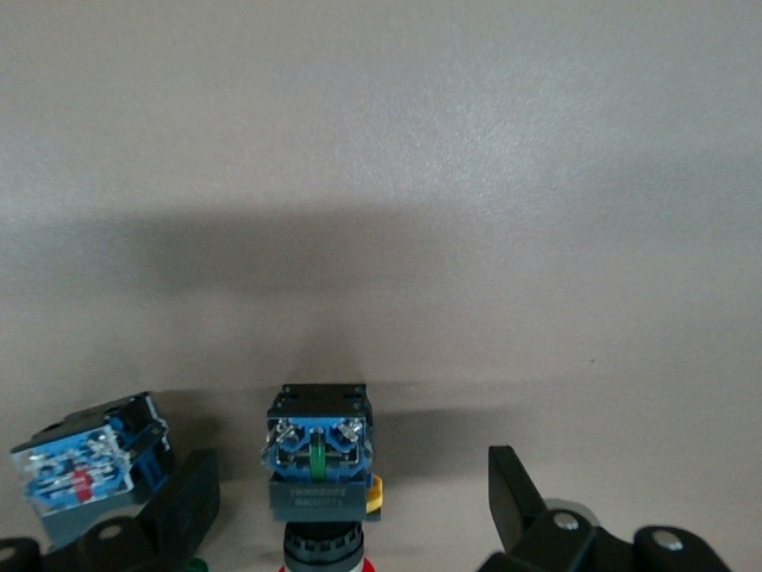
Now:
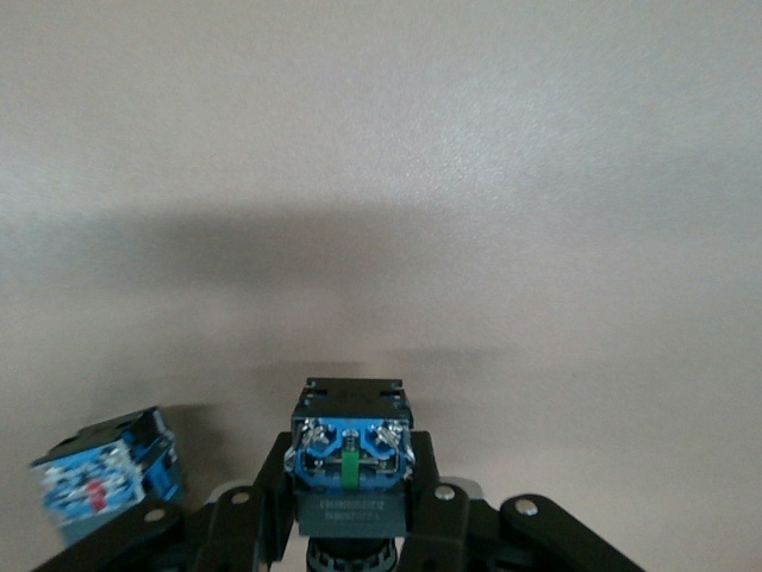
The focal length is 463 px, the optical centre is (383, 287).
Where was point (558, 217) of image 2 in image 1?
[561, 219]
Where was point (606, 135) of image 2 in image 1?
[612, 139]
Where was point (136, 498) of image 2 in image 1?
[125, 488]
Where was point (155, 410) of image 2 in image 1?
[147, 395]
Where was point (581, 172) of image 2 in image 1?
[586, 175]
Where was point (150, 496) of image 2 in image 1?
[139, 486]
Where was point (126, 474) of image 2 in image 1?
[114, 462]
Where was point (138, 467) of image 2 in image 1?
[127, 455]
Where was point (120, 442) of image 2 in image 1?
[108, 428]
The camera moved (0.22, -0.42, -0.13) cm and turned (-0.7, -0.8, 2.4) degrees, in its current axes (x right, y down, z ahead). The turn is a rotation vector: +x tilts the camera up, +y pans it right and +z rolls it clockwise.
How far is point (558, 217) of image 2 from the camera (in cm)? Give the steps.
Match in image 1: (561, 219)
Lens distortion: small
Corrected for the turn = (561, 219) rotated by (0.7, 0.8, -2.4) degrees = (566, 205)
Shift in y = 205 − 217 = -12 px
Pixels from centre = 205 − 287 = -82 px
Depth = (focal length × move down − pixels from centre × move ahead) ÷ shift = (463 × (-0.42) − (-82) × (-0.13)) ÷ (-12) = (-194.46 − 10.66) ÷ (-12) = -205.12 ÷ (-12) = 17.1 cm
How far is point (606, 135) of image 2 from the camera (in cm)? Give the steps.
Match in image 1: (612, 139)
Lens distortion: small
Corrected for the turn = (612, 139) rotated by (0.7, 0.8, -2.4) degrees = (614, 122)
Shift in y = 122 − 135 = -13 px
Pixels from centre = 122 − 287 = -165 px
Depth = (focal length × move down − pixels from centre × move ahead) ÷ shift = (463 × (-0.42) − (-165) × (-0.13)) ÷ (-13) = (-194.46 − 21.45) ÷ (-13) = -215.91 ÷ (-13) = 16.6 cm
